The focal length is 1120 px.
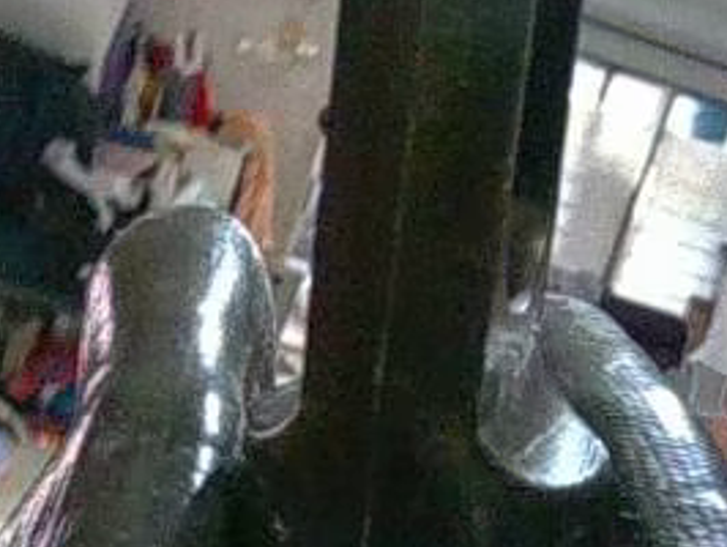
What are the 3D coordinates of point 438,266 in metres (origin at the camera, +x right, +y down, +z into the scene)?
(0.004, 0.000, 0.060)

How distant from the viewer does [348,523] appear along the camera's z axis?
62 millimetres

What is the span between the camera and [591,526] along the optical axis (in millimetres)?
64

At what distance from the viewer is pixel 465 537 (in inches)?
2.40

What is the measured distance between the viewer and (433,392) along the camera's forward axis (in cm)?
6.0

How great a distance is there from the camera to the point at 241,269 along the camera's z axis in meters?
0.10

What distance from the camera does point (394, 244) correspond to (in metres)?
0.06

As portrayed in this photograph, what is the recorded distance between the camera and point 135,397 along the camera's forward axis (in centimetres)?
7.1

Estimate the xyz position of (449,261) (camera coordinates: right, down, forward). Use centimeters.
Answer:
(0.4, -0.1, 6.0)

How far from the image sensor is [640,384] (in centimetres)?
7.6

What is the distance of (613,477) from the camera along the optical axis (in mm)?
67
